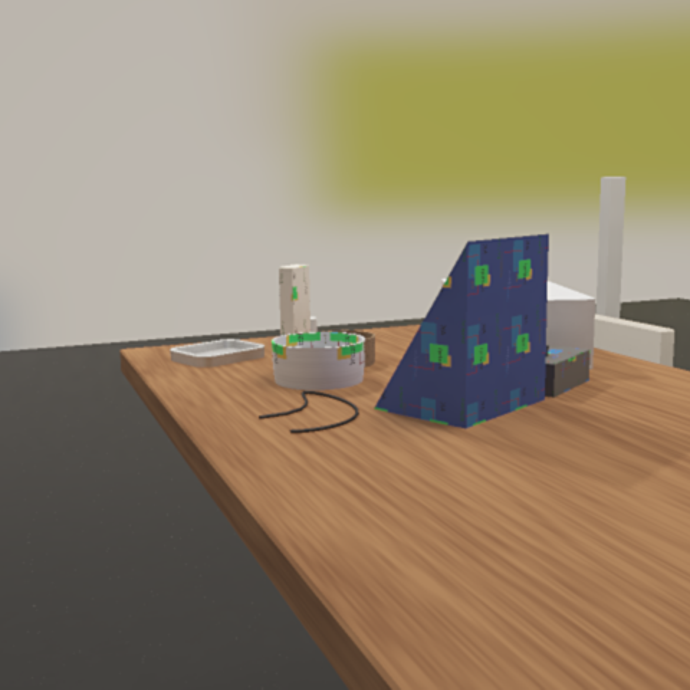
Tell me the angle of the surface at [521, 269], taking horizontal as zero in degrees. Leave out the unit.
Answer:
90
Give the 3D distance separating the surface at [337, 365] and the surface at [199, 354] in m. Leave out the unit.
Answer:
0.239
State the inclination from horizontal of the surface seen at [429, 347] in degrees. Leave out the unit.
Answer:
90
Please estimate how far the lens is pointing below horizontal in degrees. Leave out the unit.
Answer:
10
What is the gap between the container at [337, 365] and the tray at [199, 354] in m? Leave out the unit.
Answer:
0.088
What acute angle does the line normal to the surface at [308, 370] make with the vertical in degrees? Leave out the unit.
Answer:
87
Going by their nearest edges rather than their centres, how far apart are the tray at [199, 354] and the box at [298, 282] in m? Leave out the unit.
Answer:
0.023
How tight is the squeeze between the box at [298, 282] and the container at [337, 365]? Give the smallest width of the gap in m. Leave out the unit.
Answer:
0.096
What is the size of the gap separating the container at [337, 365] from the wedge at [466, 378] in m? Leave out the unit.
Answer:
0.073
